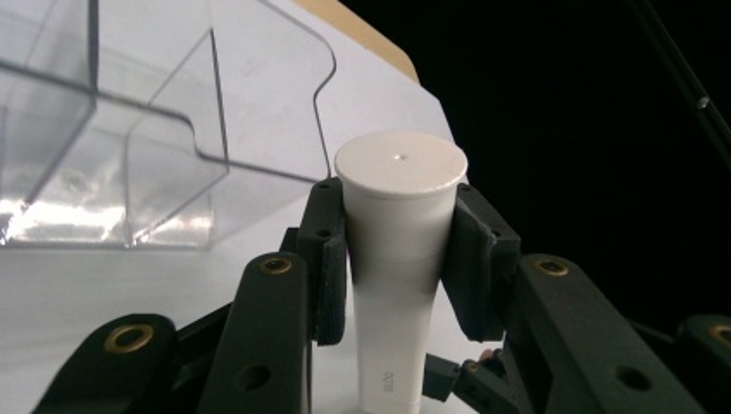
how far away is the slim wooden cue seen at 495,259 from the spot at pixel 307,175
Can't see any slim wooden cue.
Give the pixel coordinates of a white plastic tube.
400,225
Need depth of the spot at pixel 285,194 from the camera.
Approx. 142 millimeters.
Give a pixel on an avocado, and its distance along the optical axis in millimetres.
Not in view.
